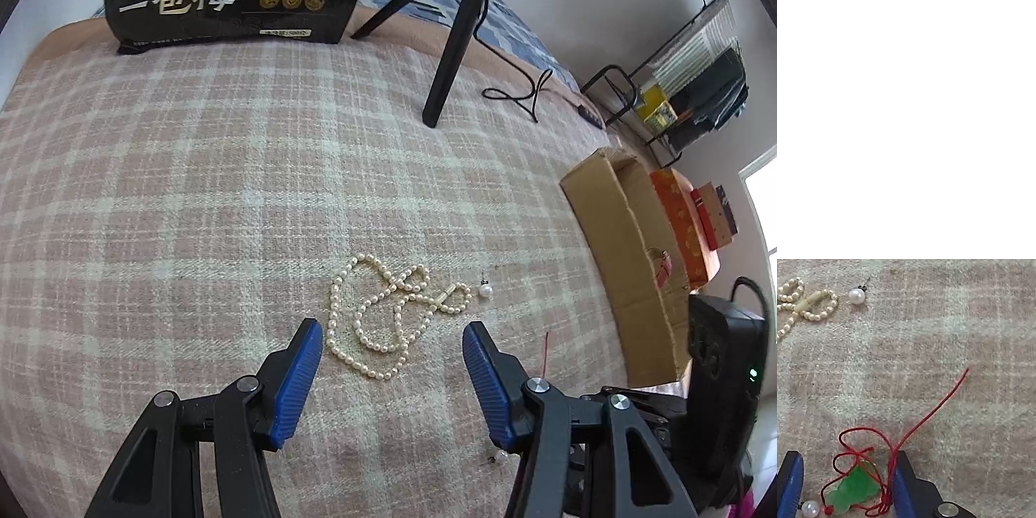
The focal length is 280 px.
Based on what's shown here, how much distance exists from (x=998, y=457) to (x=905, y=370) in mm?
57

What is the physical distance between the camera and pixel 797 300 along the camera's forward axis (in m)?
0.149

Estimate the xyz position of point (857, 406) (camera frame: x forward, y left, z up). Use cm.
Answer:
(12.6, 2.3, -0.8)

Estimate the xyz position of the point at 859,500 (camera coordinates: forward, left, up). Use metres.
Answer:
(0.114, 0.020, -0.050)

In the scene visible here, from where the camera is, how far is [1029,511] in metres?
0.101

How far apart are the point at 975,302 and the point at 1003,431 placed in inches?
2.35

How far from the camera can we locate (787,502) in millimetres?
81

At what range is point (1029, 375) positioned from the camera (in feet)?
0.369

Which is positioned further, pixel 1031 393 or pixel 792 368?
pixel 792 368

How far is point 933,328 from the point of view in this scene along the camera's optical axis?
12.6 centimetres

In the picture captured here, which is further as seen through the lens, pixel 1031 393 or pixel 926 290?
pixel 926 290

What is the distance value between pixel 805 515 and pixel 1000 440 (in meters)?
0.095

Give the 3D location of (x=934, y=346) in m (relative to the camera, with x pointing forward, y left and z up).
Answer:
(0.124, -0.013, 0.019)

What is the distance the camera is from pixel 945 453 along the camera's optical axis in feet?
0.374

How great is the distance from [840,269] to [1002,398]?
0.365ft

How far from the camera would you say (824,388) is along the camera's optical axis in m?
0.131

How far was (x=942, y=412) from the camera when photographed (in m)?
0.118

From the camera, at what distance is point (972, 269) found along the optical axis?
12.8 centimetres

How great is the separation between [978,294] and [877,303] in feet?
0.168

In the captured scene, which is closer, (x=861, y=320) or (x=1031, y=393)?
(x=1031, y=393)

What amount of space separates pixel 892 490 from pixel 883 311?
85 mm
